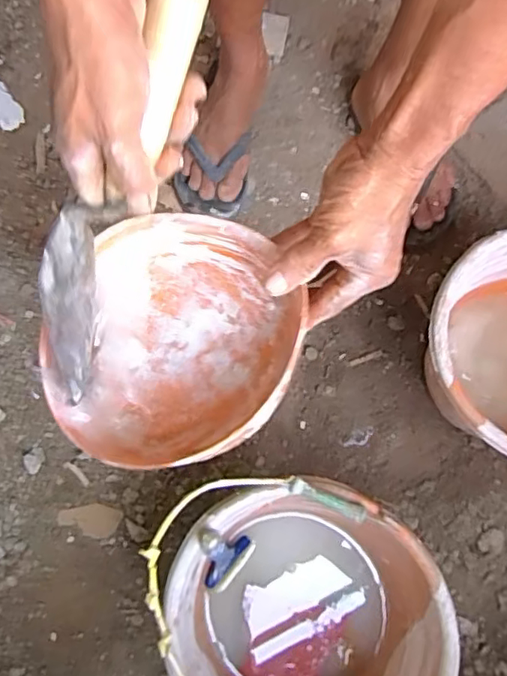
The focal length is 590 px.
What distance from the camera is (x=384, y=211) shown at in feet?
1.295

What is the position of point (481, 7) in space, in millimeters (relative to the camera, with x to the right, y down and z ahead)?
(116, -170, 317)

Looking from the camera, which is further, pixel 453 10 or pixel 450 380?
pixel 450 380

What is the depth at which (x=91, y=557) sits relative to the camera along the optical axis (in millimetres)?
768

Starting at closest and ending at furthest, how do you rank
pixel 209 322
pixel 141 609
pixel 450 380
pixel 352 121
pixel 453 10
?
pixel 453 10 → pixel 209 322 → pixel 450 380 → pixel 141 609 → pixel 352 121

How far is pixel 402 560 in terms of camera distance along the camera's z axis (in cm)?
62.5

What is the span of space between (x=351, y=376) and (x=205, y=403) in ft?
1.318

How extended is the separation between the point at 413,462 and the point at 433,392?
9.9cm

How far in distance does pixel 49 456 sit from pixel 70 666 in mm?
268

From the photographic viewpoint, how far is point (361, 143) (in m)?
0.402

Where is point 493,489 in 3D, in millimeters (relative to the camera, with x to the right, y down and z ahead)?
(307, 197, 803)

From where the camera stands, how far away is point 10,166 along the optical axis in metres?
0.857

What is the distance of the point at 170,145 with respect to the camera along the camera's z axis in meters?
0.375

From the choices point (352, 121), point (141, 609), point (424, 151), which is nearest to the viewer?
point (424, 151)

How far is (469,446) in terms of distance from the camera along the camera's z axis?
2.678 feet

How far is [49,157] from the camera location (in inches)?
34.24

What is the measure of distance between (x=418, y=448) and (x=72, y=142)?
25.28 inches

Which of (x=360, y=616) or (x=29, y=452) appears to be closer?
(x=360, y=616)

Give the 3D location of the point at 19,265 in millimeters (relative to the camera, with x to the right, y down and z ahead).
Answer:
(-347, -108, 835)

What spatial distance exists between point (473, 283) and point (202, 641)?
512mm

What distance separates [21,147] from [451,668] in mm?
860

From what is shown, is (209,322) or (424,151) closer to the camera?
(424,151)

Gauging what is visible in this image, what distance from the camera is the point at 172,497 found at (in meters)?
0.786
